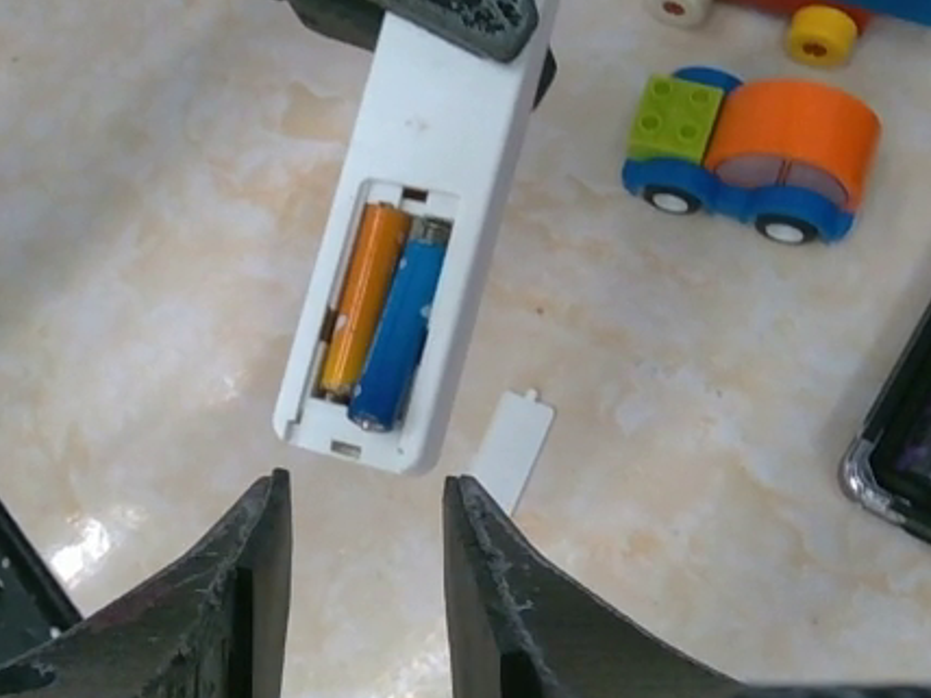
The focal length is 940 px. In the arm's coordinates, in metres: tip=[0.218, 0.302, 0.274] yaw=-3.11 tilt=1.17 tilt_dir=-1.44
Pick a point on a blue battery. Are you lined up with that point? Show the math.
Blue battery: pixel (394, 355)
Spot straight below the gripper: (520, 590)
Gap right in the image ≈ -0.005 m
Gap up in the image ≈ 0.036 m
Image right, in the arm's axes = (cos(yaw), sin(yaw)) = (cos(-3.11), sin(-3.11)) = (-1.000, -0.032)
Image up, in the arm's axes = (-sin(yaw), cos(yaw)) = (0.032, -1.000)
Move = gap right × image right + gap up × image up = -0.005 × (-1.000, -0.032) + 0.036 × (0.032, -1.000) = (0.006, -0.036) m
Target = tip + move = (0.218, 0.302) + (0.006, -0.036) = (0.224, 0.266) m
Length of the move = √(0.006² + (-0.036)²) = 0.036 m
Lined up (within 0.02 m)? 0.036 ≥ 0.02, so no
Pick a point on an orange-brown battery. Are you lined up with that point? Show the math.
Orange-brown battery: pixel (381, 220)
Spot straight below the gripper: (520, 590)
Gap right in the image ≈ -0.007 m
Gap up in the image ≈ 0.066 m
Image right, in the arm's axes = (cos(yaw), sin(yaw)) = (cos(-3.11), sin(-3.11)) = (-1.000, -0.032)
Image up, in the arm's axes = (-sin(yaw), cos(yaw)) = (0.032, -1.000)
Move = gap right × image right + gap up × image up = -0.007 × (-1.000, -0.032) + 0.066 × (0.032, -1.000) = (0.009, -0.066) m
Target = tip + move = (0.218, 0.302) + (0.009, -0.066) = (0.227, 0.236) m
Length of the move = √(0.009² + (-0.066)²) = 0.067 m
Lined up (within 0.02 m)? 0.067 ≥ 0.02, so no
